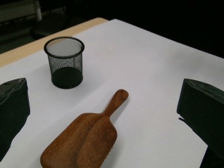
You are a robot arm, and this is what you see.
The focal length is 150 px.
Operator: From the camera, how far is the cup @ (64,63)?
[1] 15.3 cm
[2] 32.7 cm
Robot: [2]
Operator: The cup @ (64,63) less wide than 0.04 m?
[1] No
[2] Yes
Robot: [1]
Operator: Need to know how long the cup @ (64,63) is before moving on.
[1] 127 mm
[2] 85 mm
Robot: [1]
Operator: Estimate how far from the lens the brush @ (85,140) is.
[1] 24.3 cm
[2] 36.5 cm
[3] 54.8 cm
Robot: [1]
